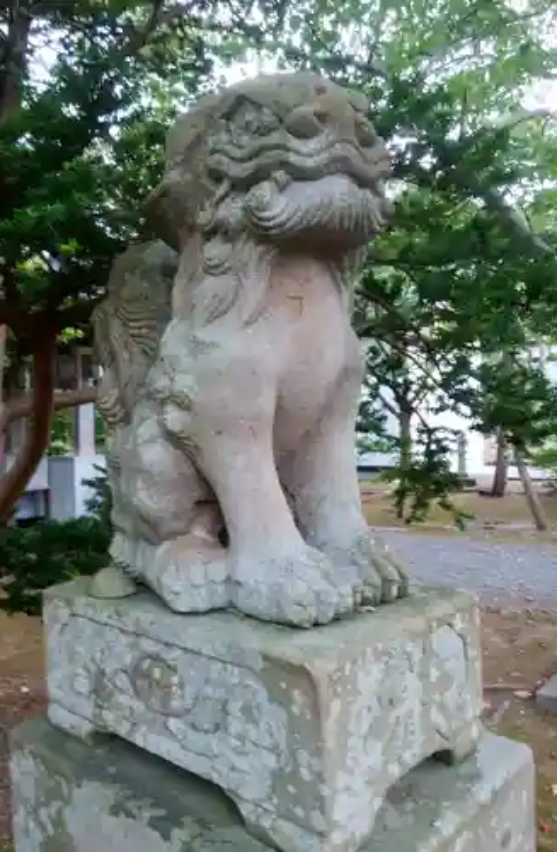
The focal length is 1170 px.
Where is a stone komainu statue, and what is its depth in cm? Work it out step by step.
Location: (247, 360)
Endpoints: (232, 605), (263, 79)
Size in pixels = √((263 - 232)² + (605 - 79)²) = 527 px
Physical size ≈ 75.0 cm
Depth = focal length · physical size / size in pixels = 1170 · 75.0 / 527 = 166.5 cm
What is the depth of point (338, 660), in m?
1.481
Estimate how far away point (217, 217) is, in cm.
164.8
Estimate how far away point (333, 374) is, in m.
1.703
